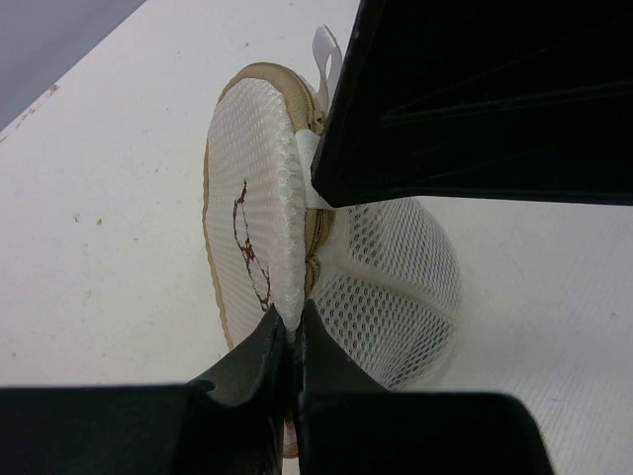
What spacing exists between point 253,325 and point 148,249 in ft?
0.66

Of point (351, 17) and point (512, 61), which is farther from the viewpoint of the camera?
point (351, 17)

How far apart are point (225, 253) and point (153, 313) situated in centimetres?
14.4

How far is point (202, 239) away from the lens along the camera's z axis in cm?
33.3

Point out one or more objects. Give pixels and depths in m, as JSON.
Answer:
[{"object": "laundry bag", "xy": [386, 287], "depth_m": 0.178}]

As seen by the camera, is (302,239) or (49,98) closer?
(302,239)

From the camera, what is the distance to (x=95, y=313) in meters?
0.32

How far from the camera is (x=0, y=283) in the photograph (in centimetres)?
34.8

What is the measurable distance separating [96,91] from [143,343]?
1.026ft

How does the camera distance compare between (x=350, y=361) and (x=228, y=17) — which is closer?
(x=350, y=361)

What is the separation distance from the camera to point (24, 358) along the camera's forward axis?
31.3 centimetres

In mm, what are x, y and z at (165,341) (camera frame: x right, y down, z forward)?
(-123, 79, 299)

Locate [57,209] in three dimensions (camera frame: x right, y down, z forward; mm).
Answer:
(-260, -31, 374)

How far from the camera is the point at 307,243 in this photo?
0.12m

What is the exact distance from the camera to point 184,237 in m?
0.34

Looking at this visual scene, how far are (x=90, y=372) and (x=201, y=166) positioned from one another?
0.650ft

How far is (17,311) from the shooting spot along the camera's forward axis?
1.091 feet

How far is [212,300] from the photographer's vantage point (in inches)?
12.11
